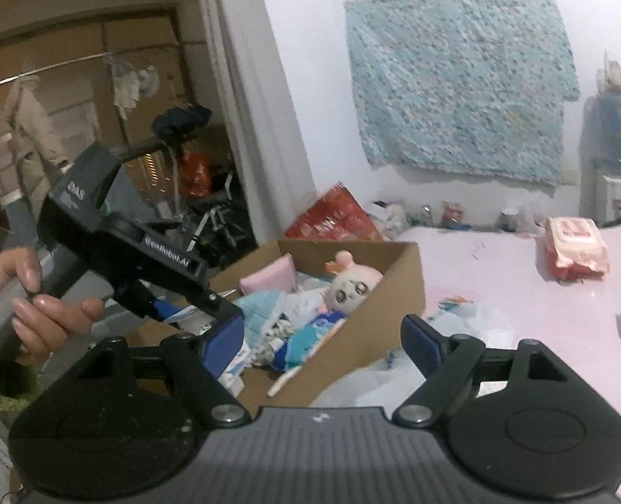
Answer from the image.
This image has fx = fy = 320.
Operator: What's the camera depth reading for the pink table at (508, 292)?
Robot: 52.0 cm from the camera.
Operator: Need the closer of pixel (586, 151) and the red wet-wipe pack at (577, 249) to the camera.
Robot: Looks like the red wet-wipe pack at (577, 249).
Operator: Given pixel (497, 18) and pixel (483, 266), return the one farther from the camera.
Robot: Pixel (497, 18) is farther.
